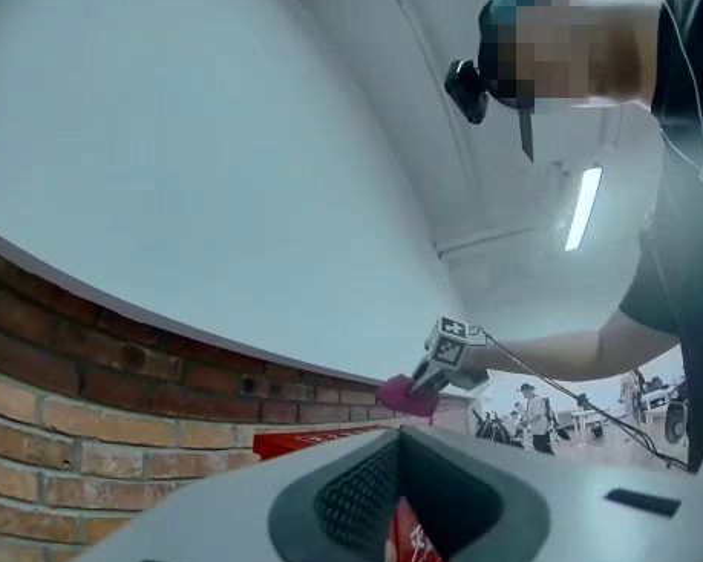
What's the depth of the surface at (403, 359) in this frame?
0.93 m
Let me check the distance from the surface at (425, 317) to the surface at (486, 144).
1.45 m
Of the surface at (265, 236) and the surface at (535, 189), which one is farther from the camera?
The surface at (535, 189)
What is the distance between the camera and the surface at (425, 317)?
1.35 m
